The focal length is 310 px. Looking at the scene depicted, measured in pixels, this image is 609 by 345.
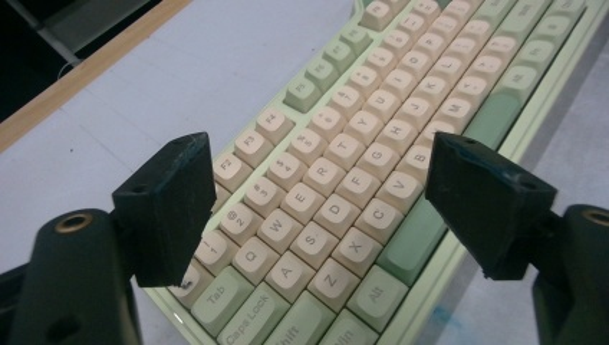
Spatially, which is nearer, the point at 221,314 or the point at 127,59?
the point at 221,314

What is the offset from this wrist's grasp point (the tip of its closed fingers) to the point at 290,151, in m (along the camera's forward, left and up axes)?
(0.070, 0.013, 0.007)

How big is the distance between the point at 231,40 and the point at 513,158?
265 millimetres

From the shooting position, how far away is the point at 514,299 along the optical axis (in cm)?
14.3

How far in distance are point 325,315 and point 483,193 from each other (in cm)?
8.4

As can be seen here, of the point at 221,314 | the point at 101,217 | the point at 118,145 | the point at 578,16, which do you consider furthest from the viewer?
the point at 118,145

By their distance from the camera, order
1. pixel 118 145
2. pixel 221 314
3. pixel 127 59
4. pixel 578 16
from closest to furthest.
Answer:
pixel 221 314 < pixel 578 16 < pixel 118 145 < pixel 127 59

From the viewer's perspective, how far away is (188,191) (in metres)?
0.089

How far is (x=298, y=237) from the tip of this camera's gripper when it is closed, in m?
0.057

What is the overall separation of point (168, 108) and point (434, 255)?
24.4cm

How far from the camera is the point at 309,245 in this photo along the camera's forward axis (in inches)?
5.80

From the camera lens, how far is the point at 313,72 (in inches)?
7.77

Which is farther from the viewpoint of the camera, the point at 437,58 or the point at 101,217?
the point at 437,58

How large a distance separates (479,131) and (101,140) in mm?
294

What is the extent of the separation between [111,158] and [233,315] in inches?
7.51

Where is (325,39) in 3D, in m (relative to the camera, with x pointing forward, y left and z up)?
(0.276, -0.018, 0.118)

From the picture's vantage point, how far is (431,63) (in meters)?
0.193

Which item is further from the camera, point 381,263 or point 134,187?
point 381,263

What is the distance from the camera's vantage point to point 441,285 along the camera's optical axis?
0.136m

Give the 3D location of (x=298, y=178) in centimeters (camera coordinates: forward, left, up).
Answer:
(17.0, 0.4, -0.3)

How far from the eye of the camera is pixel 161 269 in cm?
7.7

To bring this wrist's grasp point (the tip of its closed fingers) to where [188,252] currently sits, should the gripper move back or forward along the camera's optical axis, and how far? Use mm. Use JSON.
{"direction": "back", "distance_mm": 20}

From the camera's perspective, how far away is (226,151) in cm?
18.7

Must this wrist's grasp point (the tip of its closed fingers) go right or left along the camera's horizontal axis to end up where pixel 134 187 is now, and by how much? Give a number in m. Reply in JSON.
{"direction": "left", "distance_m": 0.045}

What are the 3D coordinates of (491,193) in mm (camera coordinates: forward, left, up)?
(79, -48, -5)

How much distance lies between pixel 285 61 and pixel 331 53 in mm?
81

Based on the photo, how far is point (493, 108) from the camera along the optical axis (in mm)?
166
